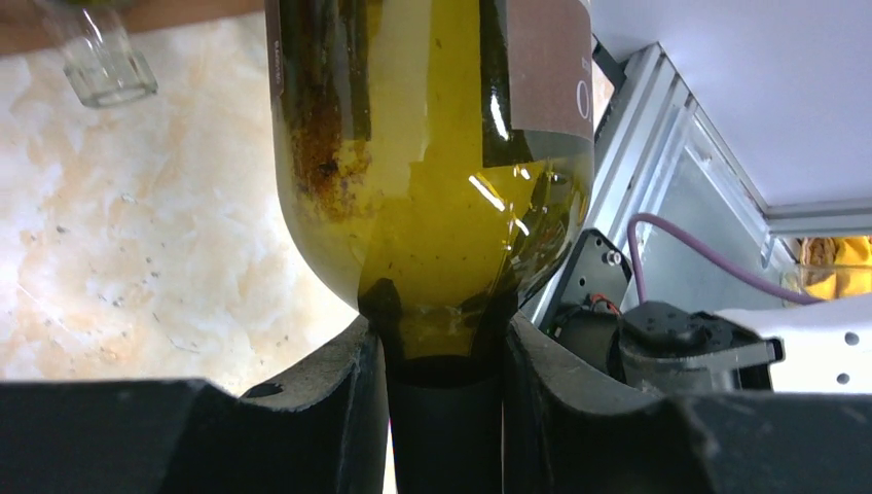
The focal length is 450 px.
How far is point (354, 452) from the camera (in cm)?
7.9
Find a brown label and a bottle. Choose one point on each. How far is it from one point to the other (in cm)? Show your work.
Brown label: pixel (549, 23), depth ~ 8.8 cm
Bottle: pixel (434, 115), depth ~ 8.2 cm
Offset across the image ~ 3.1 cm
Depth offset = 8.8 - 8.2 = 0.6 cm
Distance = sqrt(offset across the image**2 + depth offset**2) = sqrt(3.1**2 + 0.6**2) = 3.2 cm
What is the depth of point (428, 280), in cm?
9.2
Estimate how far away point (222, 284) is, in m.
0.242
